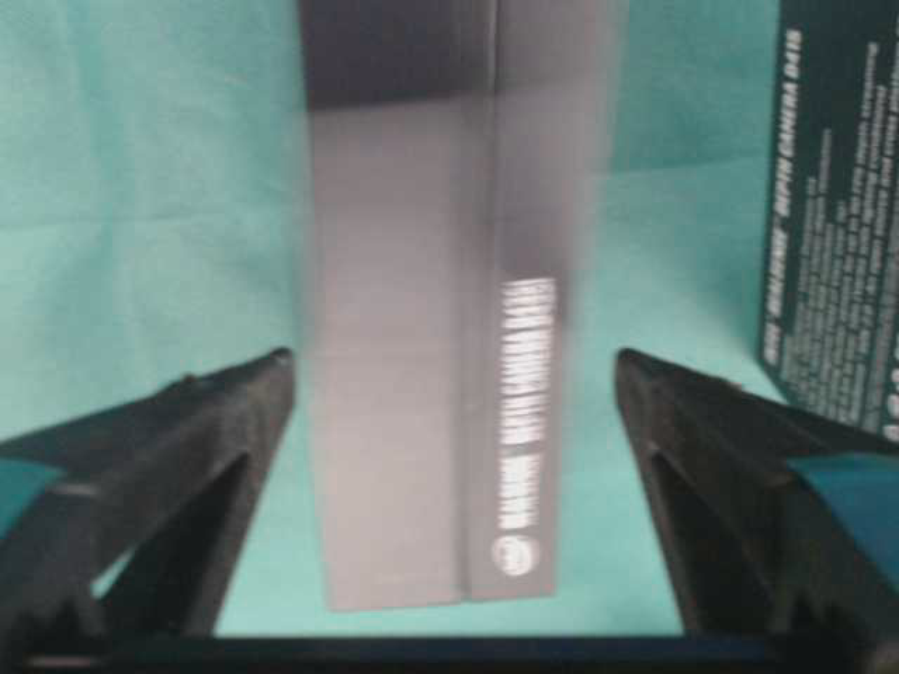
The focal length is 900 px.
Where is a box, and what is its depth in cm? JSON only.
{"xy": [454, 122], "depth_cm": 15.3}
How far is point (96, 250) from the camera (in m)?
0.250
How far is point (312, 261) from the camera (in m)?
0.163
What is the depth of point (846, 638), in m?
0.087
